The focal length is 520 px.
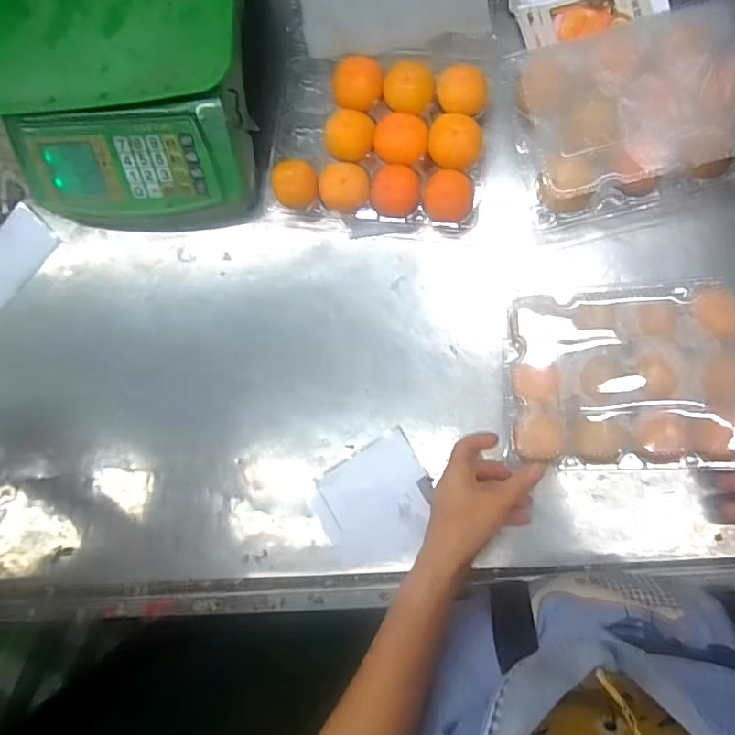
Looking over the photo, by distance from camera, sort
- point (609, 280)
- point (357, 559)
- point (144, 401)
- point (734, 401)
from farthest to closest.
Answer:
point (144, 401) > point (357, 559) > point (609, 280) > point (734, 401)

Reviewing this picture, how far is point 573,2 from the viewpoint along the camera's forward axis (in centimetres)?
47.9

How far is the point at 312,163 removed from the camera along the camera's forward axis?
0.535 meters

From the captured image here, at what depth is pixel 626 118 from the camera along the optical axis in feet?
1.394

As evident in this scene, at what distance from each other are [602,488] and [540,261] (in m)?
0.231

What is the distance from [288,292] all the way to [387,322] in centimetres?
11.0

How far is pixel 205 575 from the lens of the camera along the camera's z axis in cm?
57.2

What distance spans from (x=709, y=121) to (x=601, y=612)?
407mm

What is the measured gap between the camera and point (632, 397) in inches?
16.23

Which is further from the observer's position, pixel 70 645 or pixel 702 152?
pixel 70 645

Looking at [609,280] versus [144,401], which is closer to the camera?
[609,280]

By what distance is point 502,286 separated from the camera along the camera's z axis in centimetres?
50.6

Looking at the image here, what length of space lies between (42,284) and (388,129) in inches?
16.71

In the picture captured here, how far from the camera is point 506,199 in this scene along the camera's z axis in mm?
517

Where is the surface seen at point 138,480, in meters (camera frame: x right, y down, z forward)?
(-0.232, 0.118, 0.607)

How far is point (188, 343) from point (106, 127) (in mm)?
217

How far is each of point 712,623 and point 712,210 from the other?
1.196 feet

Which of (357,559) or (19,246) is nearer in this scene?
(357,559)

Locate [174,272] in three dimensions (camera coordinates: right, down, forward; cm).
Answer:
(-19.9, -10.5, 60.8)

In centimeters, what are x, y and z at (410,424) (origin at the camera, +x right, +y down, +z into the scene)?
(5.0, 5.7, 52.6)

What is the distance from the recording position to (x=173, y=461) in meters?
0.602

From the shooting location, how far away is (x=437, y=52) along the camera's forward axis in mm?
507

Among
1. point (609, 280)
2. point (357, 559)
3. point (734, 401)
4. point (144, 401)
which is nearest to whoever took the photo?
point (734, 401)
